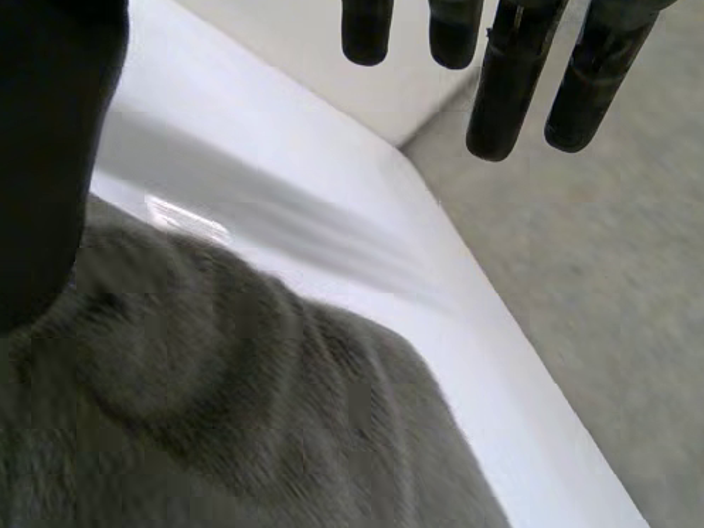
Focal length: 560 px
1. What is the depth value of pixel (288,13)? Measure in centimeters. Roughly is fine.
68 cm.
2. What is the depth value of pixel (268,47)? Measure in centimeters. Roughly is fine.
70 cm.
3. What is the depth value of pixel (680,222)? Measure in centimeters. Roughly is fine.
64 cm.
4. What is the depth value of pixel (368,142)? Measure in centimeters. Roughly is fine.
81 cm.
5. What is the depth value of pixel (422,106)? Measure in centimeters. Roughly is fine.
88 cm.
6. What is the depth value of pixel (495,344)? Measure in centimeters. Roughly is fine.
62 cm.
